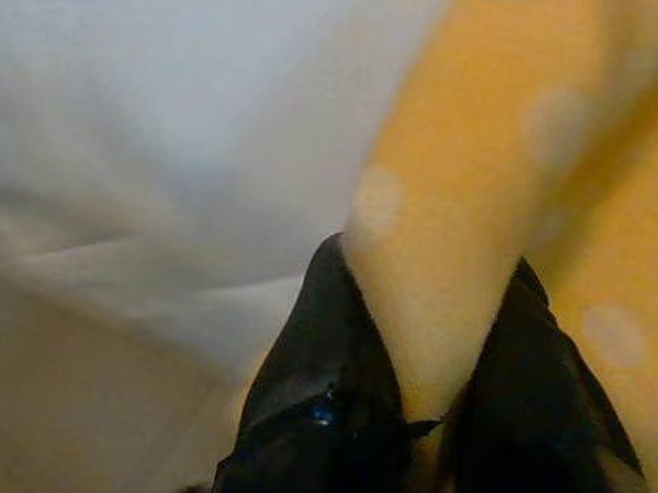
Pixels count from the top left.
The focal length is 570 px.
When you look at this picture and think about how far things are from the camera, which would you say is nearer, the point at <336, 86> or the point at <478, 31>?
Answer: The point at <478, 31>.
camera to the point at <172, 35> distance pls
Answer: 19.9 cm.
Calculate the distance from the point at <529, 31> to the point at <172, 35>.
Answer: 16.5 cm.
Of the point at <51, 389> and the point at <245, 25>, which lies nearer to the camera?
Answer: The point at <245, 25>.
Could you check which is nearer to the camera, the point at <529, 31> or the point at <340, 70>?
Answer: The point at <529, 31>.
